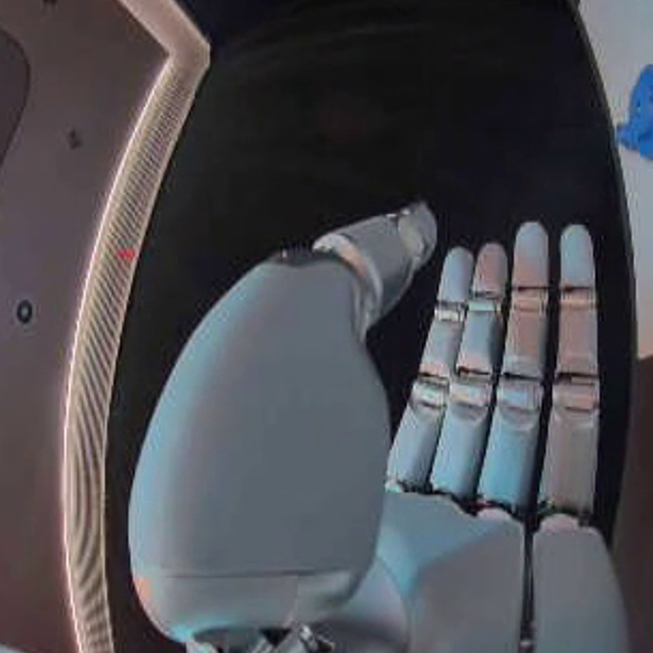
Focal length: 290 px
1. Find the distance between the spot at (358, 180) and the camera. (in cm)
approx. 74.0cm
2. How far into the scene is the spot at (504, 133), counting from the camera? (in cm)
approx. 55.3cm
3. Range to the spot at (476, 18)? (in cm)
approx. 64.3cm
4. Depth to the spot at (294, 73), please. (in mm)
approx. 974mm
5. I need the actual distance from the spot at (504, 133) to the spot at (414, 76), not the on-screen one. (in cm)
approx. 32.4cm
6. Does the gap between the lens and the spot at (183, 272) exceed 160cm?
no
